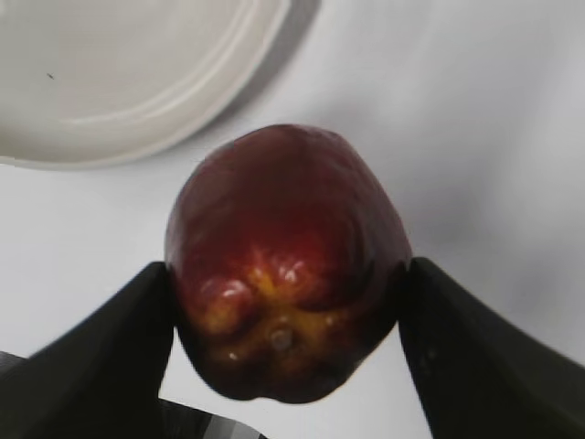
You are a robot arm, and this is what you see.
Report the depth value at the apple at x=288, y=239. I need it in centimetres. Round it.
Approximately 9 centimetres

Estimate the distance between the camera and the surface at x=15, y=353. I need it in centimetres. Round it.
Approximately 28 centimetres

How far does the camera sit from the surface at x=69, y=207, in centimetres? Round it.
Approximately 23 centimetres

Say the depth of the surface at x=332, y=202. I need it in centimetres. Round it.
Approximately 10 centimetres

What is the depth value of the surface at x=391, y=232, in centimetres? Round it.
Approximately 11 centimetres

